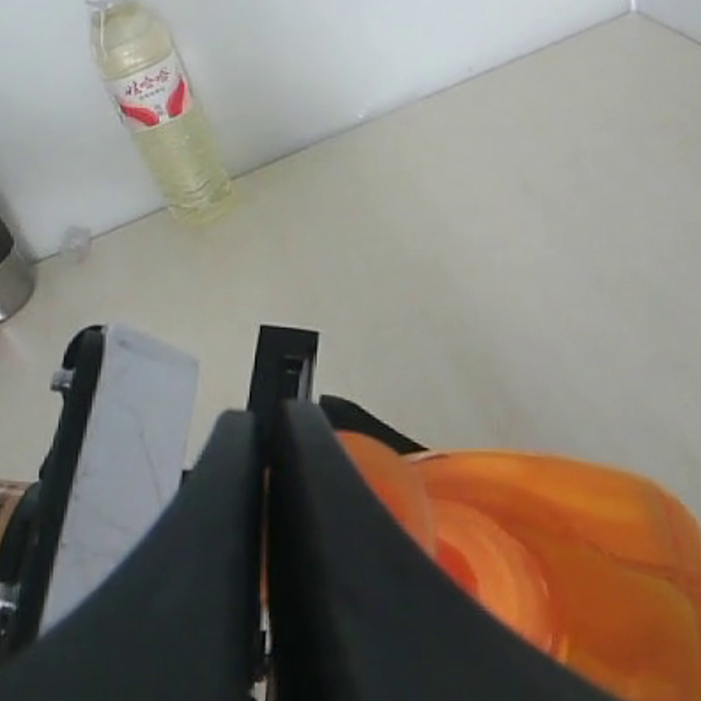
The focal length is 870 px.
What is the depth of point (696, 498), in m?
0.411
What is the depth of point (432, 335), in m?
0.558
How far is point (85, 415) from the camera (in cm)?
19.9
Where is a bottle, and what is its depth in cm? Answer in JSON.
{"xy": [135, 55], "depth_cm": 68.0}
